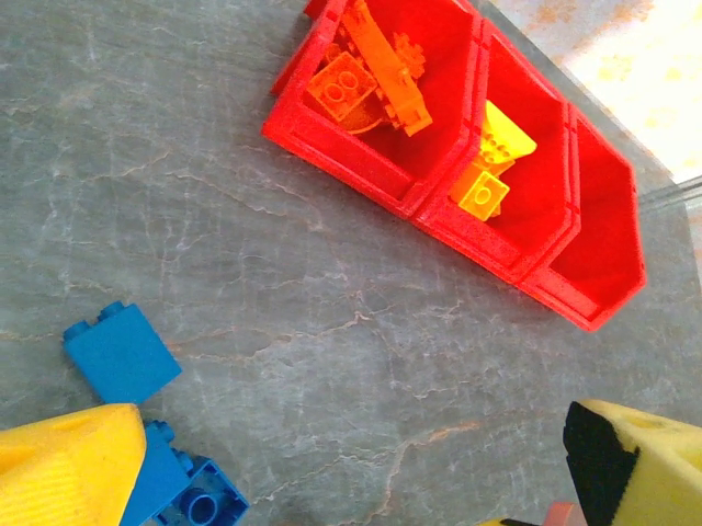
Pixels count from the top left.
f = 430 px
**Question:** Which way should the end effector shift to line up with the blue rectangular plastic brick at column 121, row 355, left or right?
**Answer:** Left

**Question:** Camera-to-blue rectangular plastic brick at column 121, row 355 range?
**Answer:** 0.183 m

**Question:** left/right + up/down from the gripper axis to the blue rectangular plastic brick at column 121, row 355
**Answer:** 0.098 m left; 0.043 m down

